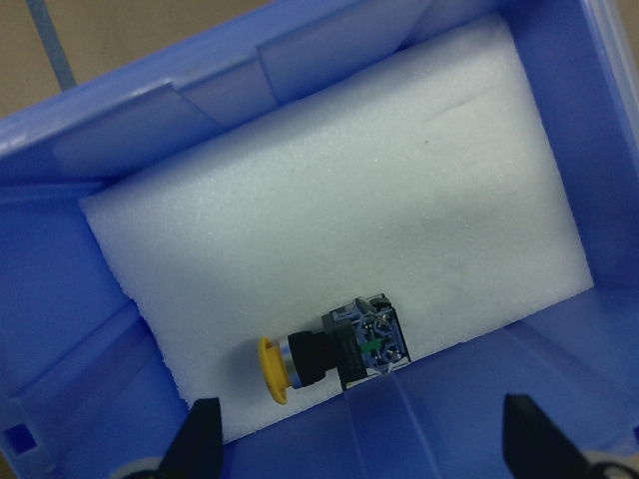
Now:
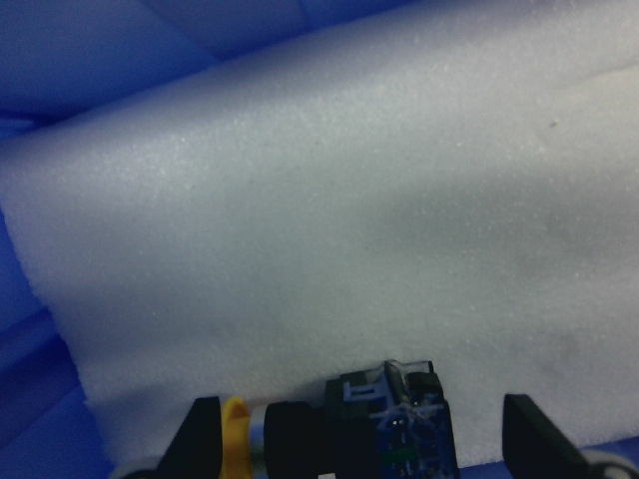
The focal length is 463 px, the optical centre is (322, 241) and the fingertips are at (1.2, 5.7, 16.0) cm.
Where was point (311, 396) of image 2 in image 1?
[313, 327]
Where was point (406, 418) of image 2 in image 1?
[372, 321]
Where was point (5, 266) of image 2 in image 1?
[105, 275]
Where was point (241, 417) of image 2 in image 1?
[271, 347]
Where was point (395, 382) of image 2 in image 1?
[363, 306]
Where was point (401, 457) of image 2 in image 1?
[373, 346]
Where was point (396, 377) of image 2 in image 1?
[363, 303]
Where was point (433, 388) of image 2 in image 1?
[386, 304]
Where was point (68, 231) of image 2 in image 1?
[143, 247]
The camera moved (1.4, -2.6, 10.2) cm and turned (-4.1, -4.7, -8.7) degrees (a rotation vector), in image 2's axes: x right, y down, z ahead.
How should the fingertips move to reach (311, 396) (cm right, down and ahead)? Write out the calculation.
In image 1: (313, 327)
Lens distortion: small
With the camera's turn undone = (313, 327) rotated by (4.1, 4.7, 8.7) degrees = (340, 294)
Parallax in y = 294 - 396 = -102 px
Pixels from centre = 294 - 241 = 53 px
Depth = (focal length · move down - pixels from centre · move ahead) / parallax = (463 · (-2.6) - 53 · 10.2) / (-102) = (-1203.8 - 540.6) / (-102) = -1744.4 / (-102) = 17.1 cm
Right of the camera = (x - centre x) · depth / focal length = (311 - 322) · 17.1 / 463 = -0.4 cm
Down from the camera = (y - centre y) · depth / focal length = (396 - 241) · 17.1 / 463 = 5.7 cm
From the fingertips = (right, down, depth) - fingertips = (-0.4, 5.7, 17.1) - (1.2, 5.7, 16.0) = (-1.6, 0.0, 1.1) cm
Between the fingers? maybe
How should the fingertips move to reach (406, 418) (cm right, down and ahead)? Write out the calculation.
In image 1: (372, 321)
Lens distortion: small
With the camera's turn undone = (372, 321) rotated by (4.1, 4.7, 8.7) degrees = (400, 298)
Parallax in y = 298 - 418 = -120 px
Pixels from centre = 298 - 241 = 57 px
Depth = (focal length · move down - pixels from centre · move ahead) / parallax = (463 · (-2.6) - 57 · 10.2) / (-120) = (-1203.8 - 581.4) / (-120) = -1785.2 / (-120) = 14.9 cm
Right of the camera = (x - centre x) · depth / focal length = (406 - 322) · 14.9 / 463 = 2.7 cm
Down from the camera = (y - centre y) · depth / focal length = (418 - 241) · 14.9 / 463 = 5.7 cm
From the fingertips = (right, down, depth) - fingertips = (2.7, 5.7, 14.9) - (1.2, 5.7, 16.0) = (1.5, 0.0, -1.1) cm
Between the fingers? yes
